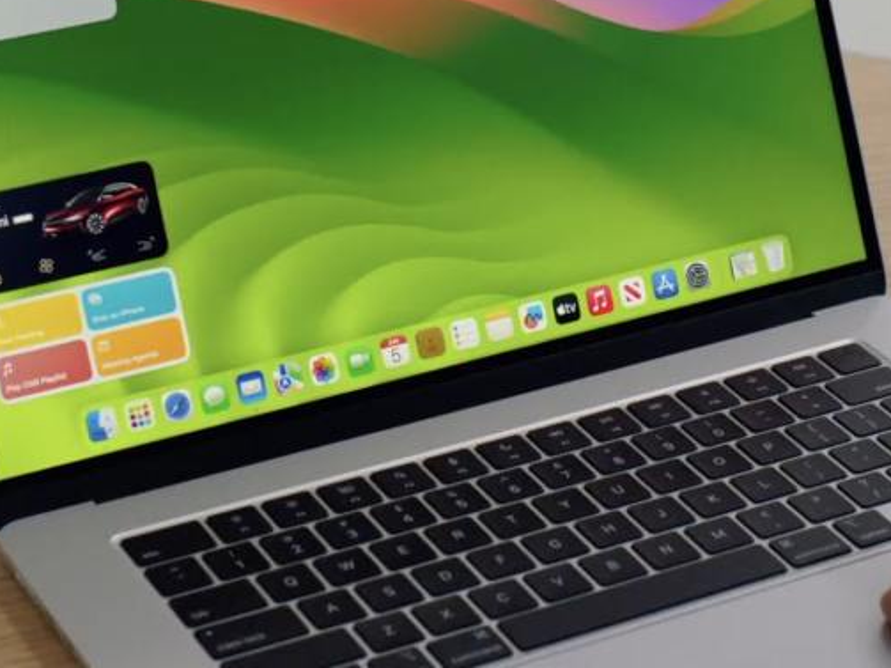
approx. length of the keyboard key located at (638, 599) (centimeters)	8.7
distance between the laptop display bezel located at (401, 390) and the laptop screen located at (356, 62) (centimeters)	11.4
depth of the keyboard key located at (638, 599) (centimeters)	104.3
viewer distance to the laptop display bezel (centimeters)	115.0
